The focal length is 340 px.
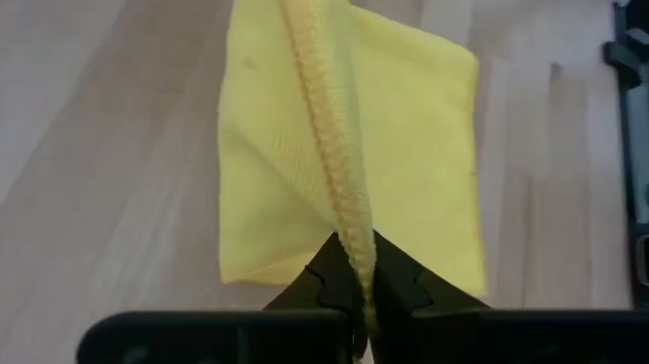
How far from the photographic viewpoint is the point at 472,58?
260mm

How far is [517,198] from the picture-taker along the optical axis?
253 mm

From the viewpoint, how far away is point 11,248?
14.5 centimetres

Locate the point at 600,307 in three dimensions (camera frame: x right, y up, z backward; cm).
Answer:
(21.2, -9.7, -25.4)

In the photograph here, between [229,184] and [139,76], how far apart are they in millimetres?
78

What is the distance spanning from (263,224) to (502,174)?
189mm

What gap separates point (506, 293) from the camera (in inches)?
8.95

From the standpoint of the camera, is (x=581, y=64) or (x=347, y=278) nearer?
(x=347, y=278)

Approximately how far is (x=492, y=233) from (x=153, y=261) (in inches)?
8.47

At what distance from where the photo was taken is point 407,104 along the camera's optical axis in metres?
0.23

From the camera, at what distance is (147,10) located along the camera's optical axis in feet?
0.63

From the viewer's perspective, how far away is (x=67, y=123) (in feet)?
0.54

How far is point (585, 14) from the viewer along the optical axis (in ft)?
1.16

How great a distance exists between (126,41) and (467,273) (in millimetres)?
248

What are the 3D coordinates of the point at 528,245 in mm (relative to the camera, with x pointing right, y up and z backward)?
(150, -47, -245)

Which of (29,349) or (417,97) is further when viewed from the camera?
(417,97)

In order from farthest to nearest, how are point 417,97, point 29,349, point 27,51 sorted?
1. point 417,97
2. point 27,51
3. point 29,349

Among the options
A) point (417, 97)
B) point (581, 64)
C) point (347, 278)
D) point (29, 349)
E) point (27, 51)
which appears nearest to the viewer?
point (347, 278)

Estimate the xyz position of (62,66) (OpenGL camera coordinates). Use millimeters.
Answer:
(-134, 59, -170)

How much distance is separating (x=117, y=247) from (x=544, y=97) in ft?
1.12

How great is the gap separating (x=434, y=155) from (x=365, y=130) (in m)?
0.05

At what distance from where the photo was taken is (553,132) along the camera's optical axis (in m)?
0.29

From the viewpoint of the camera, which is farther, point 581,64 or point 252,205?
point 581,64
